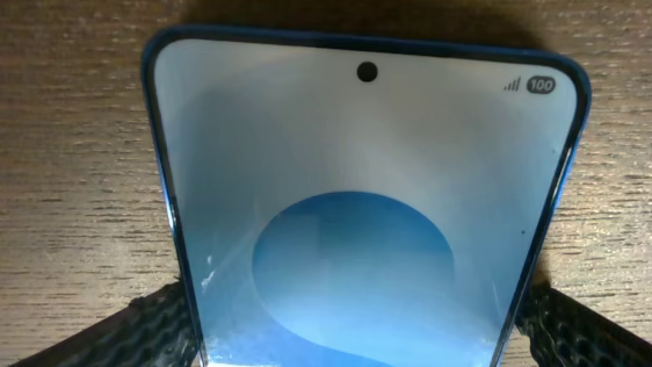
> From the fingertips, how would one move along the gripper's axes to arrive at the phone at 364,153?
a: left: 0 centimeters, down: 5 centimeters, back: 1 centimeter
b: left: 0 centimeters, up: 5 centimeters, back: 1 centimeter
b
